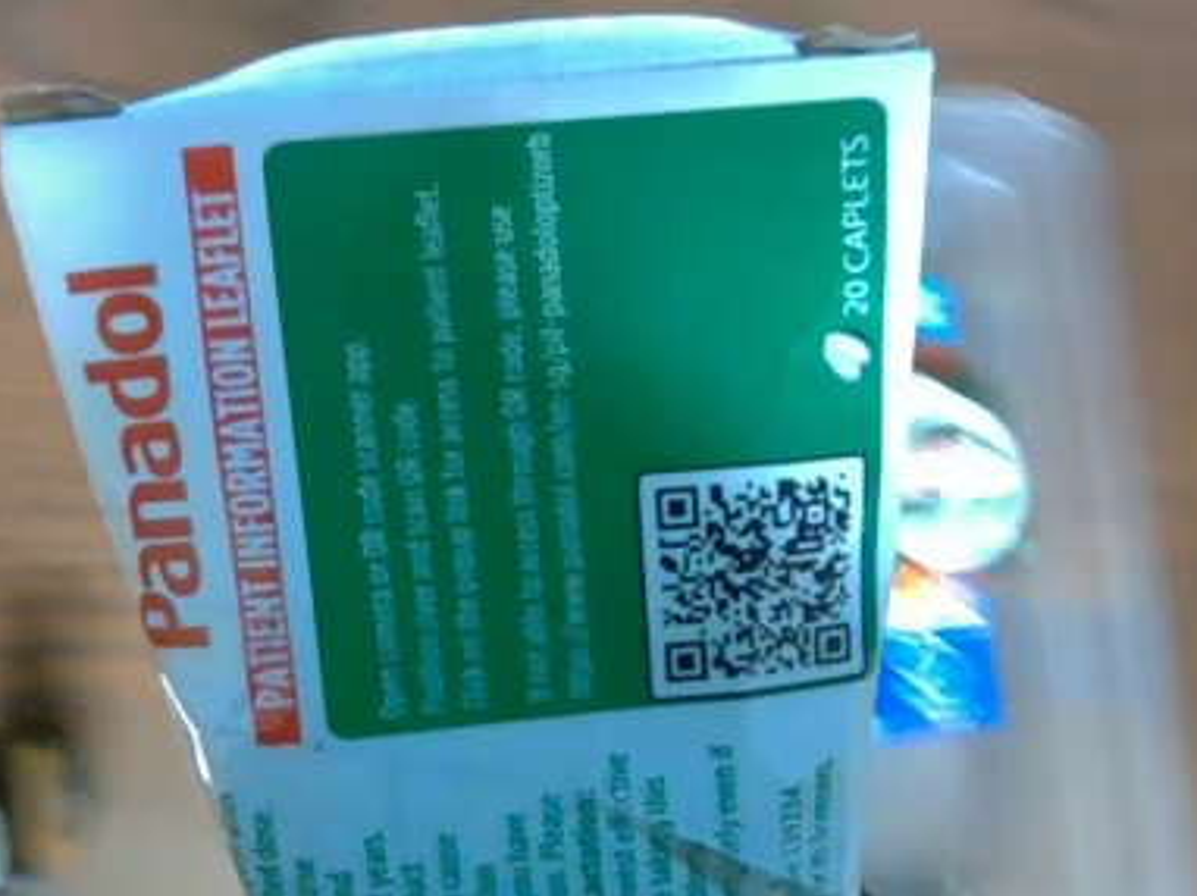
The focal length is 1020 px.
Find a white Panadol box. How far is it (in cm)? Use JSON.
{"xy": [471, 277], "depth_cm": 5.6}
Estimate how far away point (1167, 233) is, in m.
0.456
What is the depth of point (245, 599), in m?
0.061
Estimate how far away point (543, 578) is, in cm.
6.1
